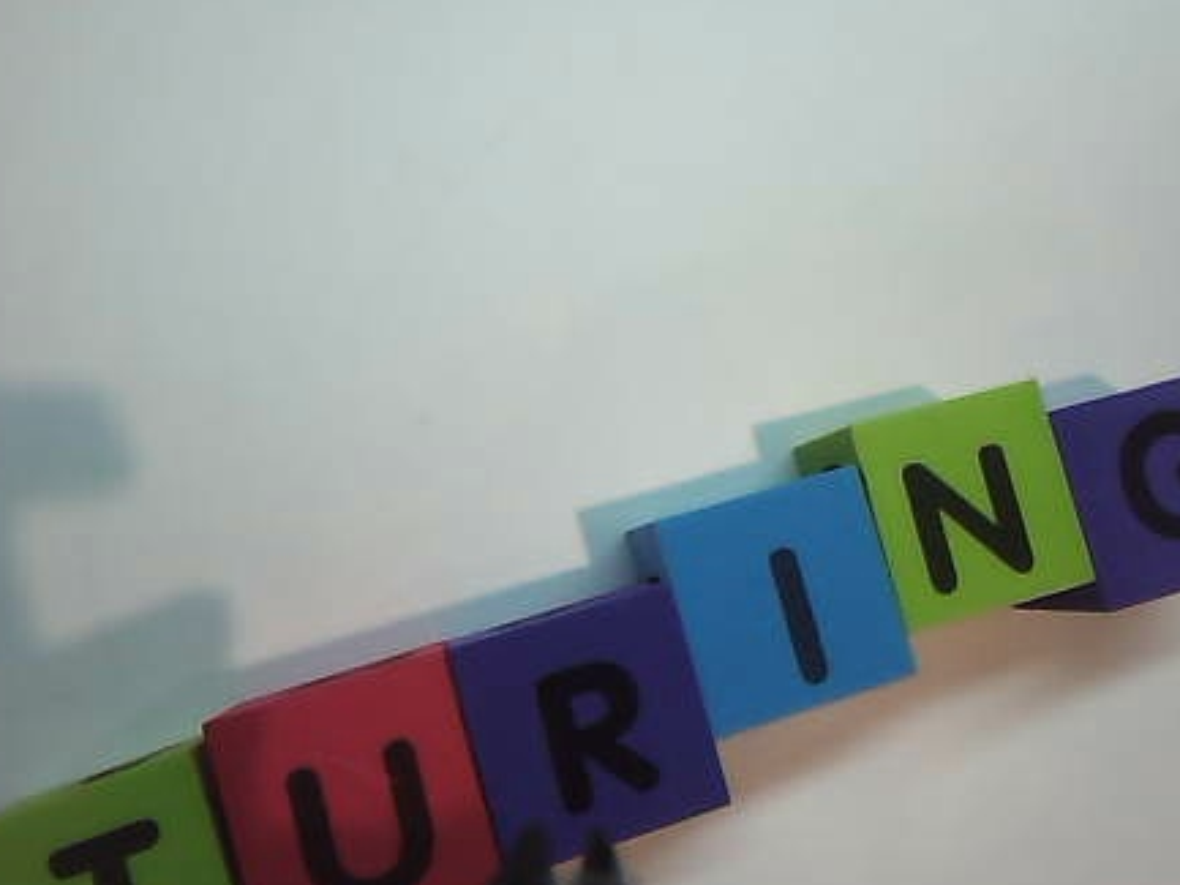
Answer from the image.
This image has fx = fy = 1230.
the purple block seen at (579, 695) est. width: 5 centimeters
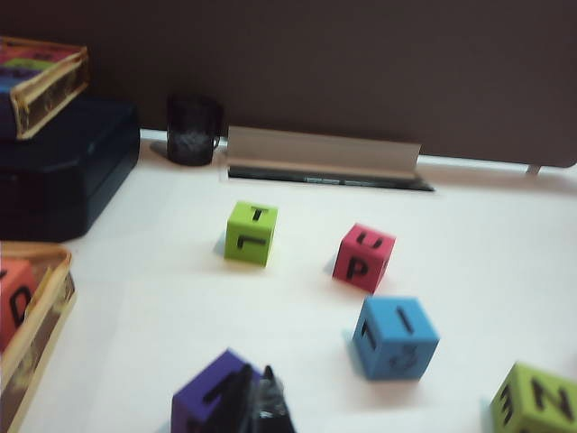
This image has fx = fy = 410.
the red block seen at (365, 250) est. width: 5 centimeters
